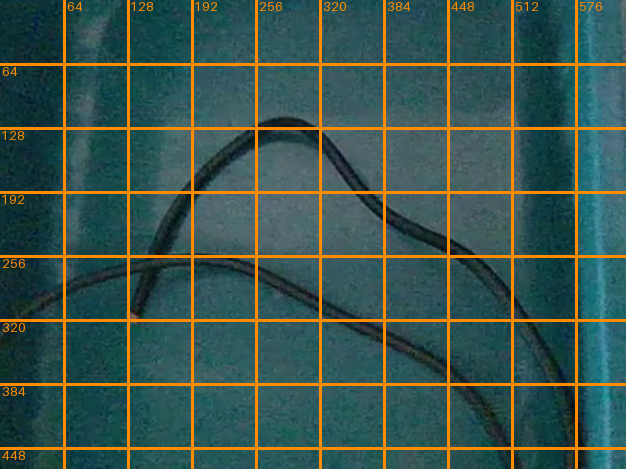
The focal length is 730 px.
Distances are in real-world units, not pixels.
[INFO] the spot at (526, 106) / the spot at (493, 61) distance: 15 mm.
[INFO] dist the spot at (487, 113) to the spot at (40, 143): 127 mm.
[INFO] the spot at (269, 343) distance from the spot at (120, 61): 95 mm.
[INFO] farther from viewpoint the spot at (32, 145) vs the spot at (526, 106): The spot at (32, 145).
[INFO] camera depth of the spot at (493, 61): 184 mm.
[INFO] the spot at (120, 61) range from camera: 218 mm.
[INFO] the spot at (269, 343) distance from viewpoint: 193 mm.
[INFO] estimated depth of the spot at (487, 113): 182 mm.
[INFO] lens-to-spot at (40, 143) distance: 213 mm.
